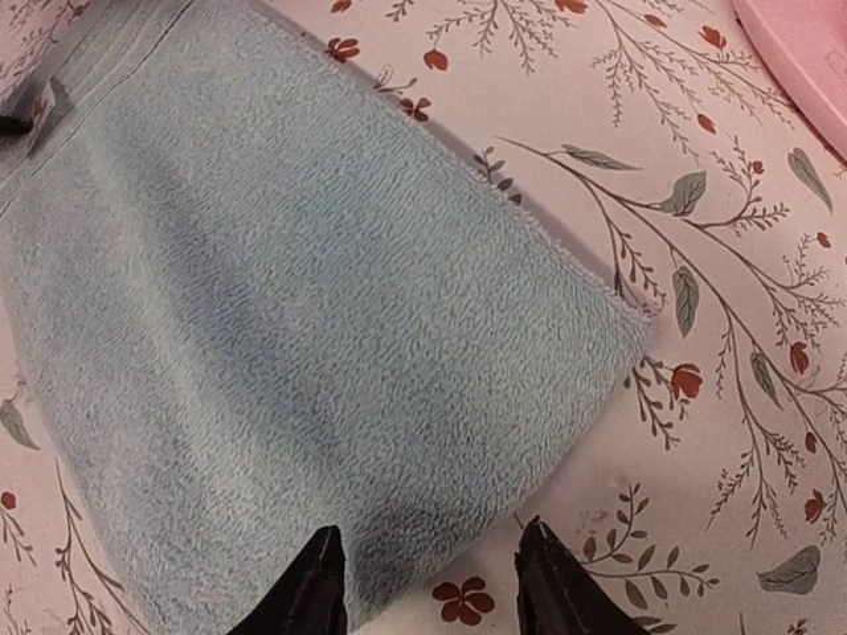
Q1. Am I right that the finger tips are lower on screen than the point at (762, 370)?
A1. Yes.

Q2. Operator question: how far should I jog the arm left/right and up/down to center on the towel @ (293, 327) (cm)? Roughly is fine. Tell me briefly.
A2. 4 cm to the left and 3 cm up, roughly.

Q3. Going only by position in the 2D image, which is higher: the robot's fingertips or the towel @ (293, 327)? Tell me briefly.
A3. The towel @ (293, 327) is higher in the 2D image.

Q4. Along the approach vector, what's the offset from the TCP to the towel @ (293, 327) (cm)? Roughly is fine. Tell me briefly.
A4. Close to 5 cm.

